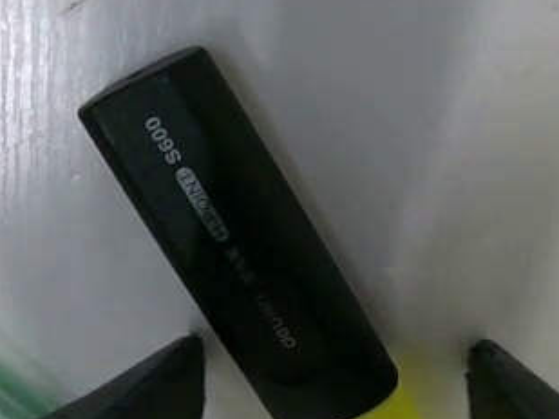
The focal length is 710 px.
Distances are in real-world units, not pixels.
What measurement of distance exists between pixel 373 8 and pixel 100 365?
94 millimetres

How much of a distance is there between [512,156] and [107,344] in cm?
9.1

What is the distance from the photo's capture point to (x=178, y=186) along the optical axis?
0.12 metres

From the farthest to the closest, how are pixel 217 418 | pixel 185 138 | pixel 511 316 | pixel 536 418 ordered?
pixel 217 418, pixel 511 316, pixel 185 138, pixel 536 418

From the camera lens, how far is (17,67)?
0.408 ft

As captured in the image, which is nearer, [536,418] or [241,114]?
[536,418]

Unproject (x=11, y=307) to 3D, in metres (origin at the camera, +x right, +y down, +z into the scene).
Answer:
(-0.054, 0.020, 0.150)

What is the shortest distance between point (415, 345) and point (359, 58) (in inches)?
2.40

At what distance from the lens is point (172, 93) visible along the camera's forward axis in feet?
0.38

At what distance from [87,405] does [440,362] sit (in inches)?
2.89

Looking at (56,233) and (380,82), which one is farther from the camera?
(56,233)

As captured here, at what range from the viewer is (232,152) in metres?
0.12

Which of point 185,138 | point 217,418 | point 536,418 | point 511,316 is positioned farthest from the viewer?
point 217,418

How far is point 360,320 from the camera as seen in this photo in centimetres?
13.3

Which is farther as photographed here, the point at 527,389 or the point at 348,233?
the point at 348,233

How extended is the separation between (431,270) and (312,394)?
33mm

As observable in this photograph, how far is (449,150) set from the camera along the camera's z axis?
122mm

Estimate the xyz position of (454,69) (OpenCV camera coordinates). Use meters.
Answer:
(0.029, -0.023, 0.115)

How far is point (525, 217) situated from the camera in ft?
0.41

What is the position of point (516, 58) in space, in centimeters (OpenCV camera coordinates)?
(3.8, -2.4, 11.3)

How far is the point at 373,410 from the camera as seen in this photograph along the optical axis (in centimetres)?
13.8

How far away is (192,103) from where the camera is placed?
115 mm
